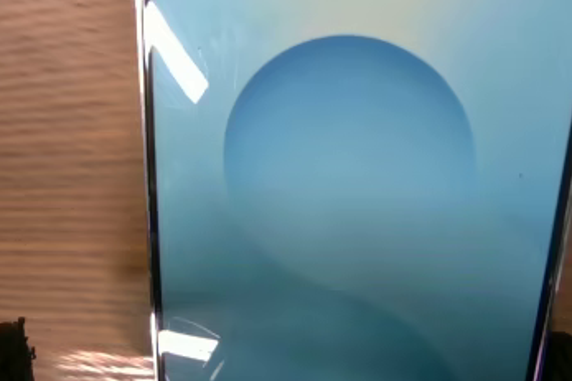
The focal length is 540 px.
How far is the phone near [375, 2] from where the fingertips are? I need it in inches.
2.5

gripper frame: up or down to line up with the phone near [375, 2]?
up

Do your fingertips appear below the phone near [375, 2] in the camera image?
yes

